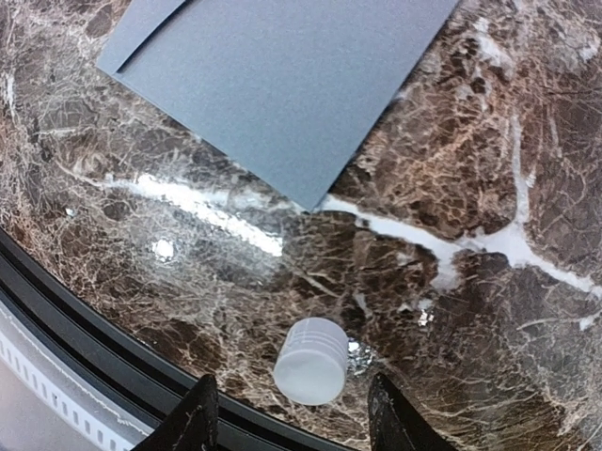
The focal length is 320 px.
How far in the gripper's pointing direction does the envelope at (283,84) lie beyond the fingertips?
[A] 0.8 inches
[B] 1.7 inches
B
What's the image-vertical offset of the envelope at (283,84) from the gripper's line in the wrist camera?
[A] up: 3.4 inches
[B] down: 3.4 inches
A
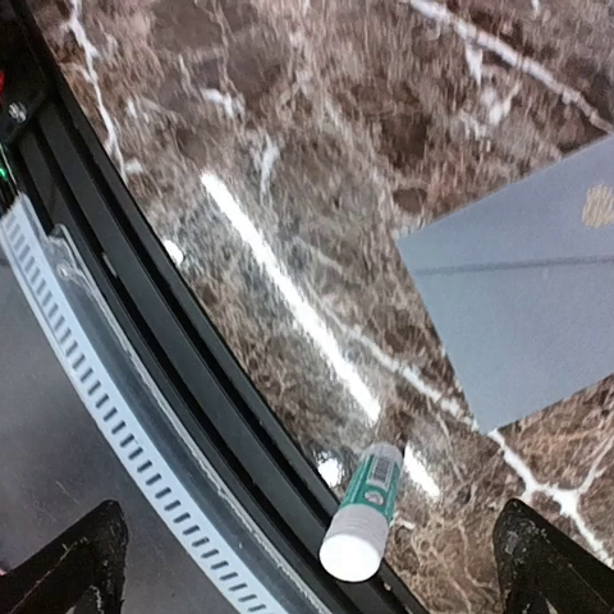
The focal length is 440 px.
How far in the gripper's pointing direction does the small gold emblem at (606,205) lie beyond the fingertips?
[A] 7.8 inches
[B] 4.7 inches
B
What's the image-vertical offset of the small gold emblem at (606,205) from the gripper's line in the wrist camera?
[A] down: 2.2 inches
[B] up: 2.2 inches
B
